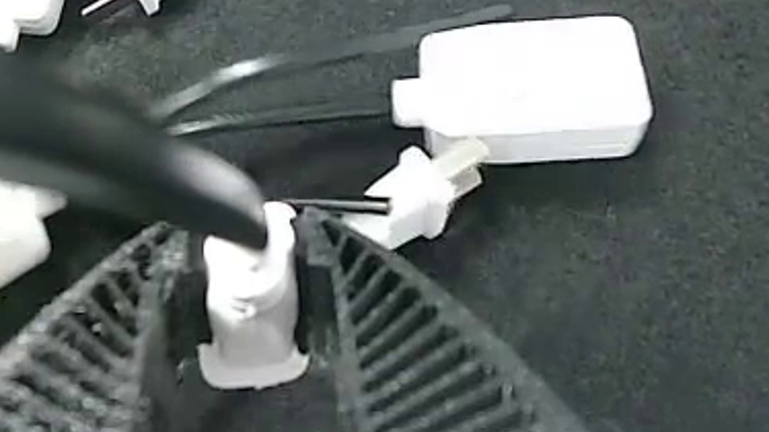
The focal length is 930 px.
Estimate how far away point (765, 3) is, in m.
0.240
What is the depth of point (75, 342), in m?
0.102
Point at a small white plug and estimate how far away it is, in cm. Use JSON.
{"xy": [424, 188], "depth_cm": 20.4}
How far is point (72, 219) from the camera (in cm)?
22.3
